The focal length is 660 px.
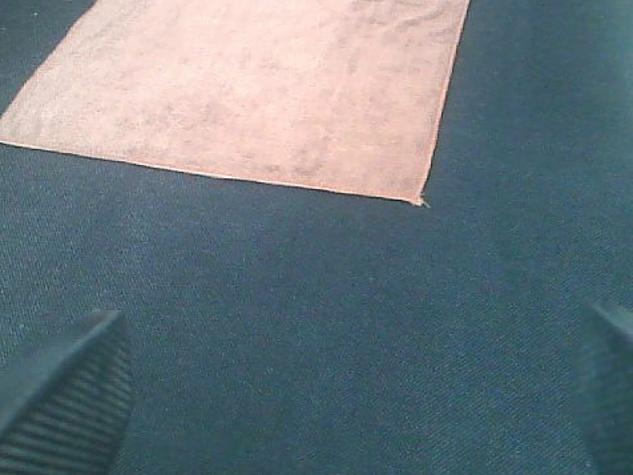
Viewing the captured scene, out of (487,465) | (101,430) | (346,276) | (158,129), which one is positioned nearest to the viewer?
(101,430)

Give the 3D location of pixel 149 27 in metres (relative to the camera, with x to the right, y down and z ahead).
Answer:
(-0.148, -0.187, 0.589)

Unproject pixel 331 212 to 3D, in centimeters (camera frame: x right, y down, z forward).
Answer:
(1.0, -1.7, 44.8)

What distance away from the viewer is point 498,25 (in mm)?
545

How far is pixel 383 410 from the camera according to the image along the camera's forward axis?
367 mm

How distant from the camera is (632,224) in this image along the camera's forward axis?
1.372 feet

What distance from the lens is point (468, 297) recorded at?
1.315ft

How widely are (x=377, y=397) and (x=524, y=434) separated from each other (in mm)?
79

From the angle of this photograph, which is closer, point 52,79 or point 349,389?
point 349,389

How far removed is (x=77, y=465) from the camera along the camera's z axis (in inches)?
4.04

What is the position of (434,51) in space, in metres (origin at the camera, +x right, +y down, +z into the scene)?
(0.097, -0.153, 0.534)

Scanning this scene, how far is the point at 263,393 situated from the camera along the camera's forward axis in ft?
1.245

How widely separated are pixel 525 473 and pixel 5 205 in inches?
14.88

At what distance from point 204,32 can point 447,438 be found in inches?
15.67

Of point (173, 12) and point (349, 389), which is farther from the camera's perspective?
point (173, 12)

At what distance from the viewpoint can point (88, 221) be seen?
18.30 inches

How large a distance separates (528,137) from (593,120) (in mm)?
51

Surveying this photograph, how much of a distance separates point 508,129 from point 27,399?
43.6cm

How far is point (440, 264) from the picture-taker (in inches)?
16.39

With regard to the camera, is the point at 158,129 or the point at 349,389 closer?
the point at 349,389

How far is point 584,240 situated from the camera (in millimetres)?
416

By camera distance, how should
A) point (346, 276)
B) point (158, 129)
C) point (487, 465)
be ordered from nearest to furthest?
point (487, 465) → point (346, 276) → point (158, 129)

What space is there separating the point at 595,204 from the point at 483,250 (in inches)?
3.31
